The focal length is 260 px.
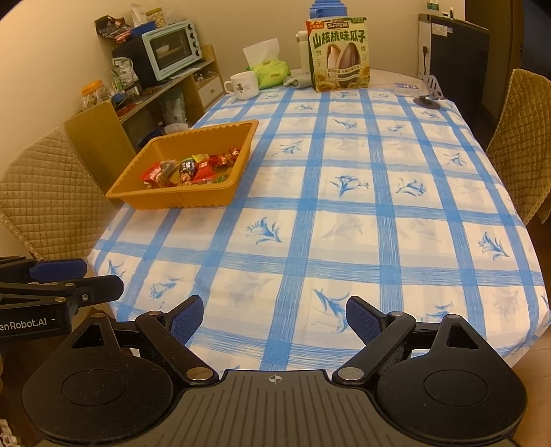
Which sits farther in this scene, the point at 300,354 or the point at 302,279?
the point at 302,279

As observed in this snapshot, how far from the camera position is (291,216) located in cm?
38.0

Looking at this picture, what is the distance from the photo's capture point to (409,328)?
3.01 inches

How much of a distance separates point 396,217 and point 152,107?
1.58 metres

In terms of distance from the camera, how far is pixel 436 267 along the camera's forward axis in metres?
0.28

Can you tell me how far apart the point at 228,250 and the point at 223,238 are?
0.084 ft

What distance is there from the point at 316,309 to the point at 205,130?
0.42 m

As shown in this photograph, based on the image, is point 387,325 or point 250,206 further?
point 250,206

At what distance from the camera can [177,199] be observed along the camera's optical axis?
410 mm

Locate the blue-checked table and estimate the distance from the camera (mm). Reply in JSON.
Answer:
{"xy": [344, 213], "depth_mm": 367}

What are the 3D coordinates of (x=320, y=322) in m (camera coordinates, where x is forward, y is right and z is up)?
(0.273, 0.050, -0.094)

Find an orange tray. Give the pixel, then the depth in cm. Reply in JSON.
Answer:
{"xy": [162, 201], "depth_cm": 42.1}

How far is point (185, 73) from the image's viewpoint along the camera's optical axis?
1120 mm

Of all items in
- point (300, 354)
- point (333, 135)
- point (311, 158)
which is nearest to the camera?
point (300, 354)

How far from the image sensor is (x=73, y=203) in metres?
0.81

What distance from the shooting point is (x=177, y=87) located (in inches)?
46.88

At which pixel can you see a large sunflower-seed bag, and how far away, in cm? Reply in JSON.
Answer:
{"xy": [339, 55], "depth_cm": 60.5}

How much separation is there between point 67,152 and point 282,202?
0.97 metres

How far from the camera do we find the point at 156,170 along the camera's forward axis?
0.44 meters

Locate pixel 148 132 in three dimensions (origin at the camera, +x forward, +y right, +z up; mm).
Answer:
(1341, -771, 641)
